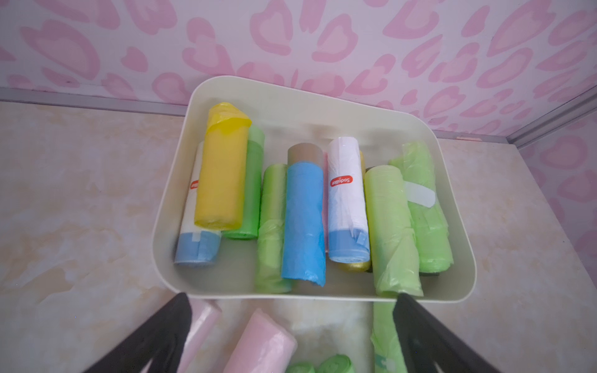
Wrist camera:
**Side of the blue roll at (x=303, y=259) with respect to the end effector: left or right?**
Right

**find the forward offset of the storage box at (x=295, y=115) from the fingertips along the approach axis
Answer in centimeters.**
27.9 centimetres

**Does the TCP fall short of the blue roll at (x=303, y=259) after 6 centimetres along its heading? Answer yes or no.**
Yes

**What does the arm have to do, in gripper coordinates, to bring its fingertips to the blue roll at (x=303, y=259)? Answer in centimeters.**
Right 1.1 centimetres / down 6.3 centimetres / forward 8.8 centimetres

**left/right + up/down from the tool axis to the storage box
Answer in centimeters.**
Right 0.6 centimetres / up 3.2 centimetres

